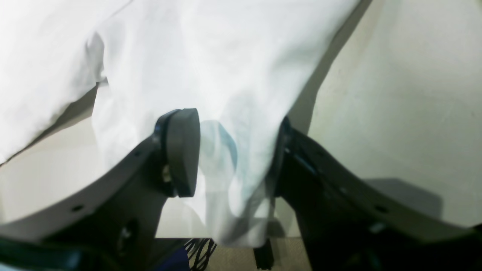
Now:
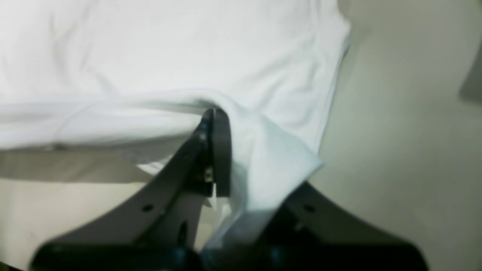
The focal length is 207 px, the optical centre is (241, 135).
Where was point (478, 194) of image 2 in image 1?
out of view
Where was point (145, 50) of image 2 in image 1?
out of view
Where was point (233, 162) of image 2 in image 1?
moved
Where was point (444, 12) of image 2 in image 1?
out of view
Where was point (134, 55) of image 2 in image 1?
out of view
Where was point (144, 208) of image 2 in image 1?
on the gripper
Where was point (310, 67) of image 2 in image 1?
out of view
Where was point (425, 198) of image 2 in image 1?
out of view
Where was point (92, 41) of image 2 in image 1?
out of view
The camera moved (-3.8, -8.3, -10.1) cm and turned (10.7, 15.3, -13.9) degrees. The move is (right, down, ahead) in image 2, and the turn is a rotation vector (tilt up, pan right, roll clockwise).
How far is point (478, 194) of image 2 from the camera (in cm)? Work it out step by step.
Match in image 1: out of view, so can't triangulate
Estimated depth ≈ 19.5 cm
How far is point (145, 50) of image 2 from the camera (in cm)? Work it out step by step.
Match in image 1: out of view, so can't triangulate
Estimated depth ≈ 22.9 cm
